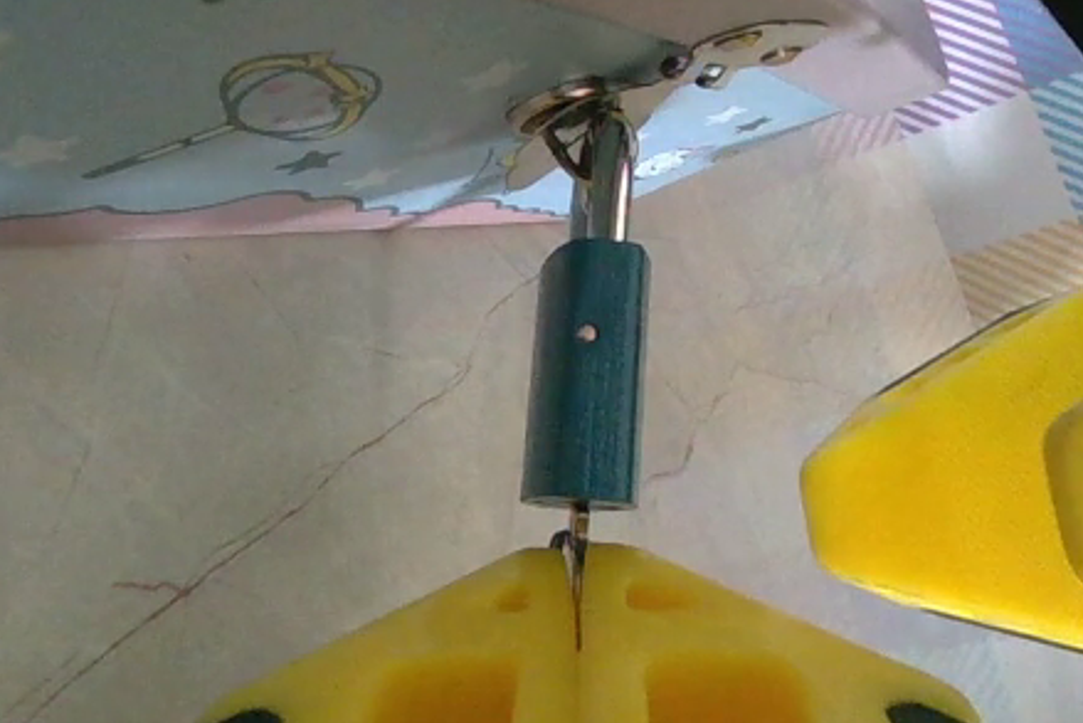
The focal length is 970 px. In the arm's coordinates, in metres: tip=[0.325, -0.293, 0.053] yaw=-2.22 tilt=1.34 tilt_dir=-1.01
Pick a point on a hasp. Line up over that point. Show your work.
Hasp: at (662, 82)
Where the gripper would land: (316, 666)
Error right in the picture ≈ -0.018 m (measured in the arm's xy plane; from this camera angle, the point appears right of the landing spot)
Error up in the picture ≈ 0.044 m
Picture right, in the arm's axes = (cos(yaw), sin(yaw)) = (cos(-2.22), sin(-2.22)) = (-0.605, -0.797)
Picture up, in the arm's axes = (-sin(yaw), cos(yaw)) = (0.797, -0.605)
Move = error right · picture right + error up · picture up = -0.018 · (-0.605, -0.797) + 0.044 · (0.797, -0.605) = (0.046, -0.012) m
Goal = tip + move = (0.325, -0.293) + (0.046, -0.012) = (0.371, -0.305) m
Distance to move = √(0.046² + (-0.012)²) = 0.048 m
Lined up already (within 0.02 m)? 0.048 ≥ 0.02, so no
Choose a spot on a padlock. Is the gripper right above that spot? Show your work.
Padlock: at (585, 376)
Where the gripper would land: (316, 666)
Error right in the picture ≈ -0.015 m (measured in the arm's xy plane; from this camera angle, the point appears right of the landing spot)
Error up in the picture ≈ 0.015 m
Picture right, in the arm's axes = (cos(yaw), sin(yaw)) = (cos(-2.22), sin(-2.22)) = (-0.605, -0.797)
Picture up, in the arm's axes = (-sin(yaw), cos(yaw)) = (0.797, -0.605)
Move = error right · picture right + error up · picture up = -0.015 · (-0.605, -0.797) + 0.015 · (0.797, -0.605) = (0.021, 0.003) m
Goal = tip + move = (0.325, -0.293) + (0.021, 0.003) = (0.346, -0.290) m
Distance to move = √(0.021² + 0.003²) = 0.021 m
Lined up (within 0.02 m)? 0.021 ≥ 0.02, so no
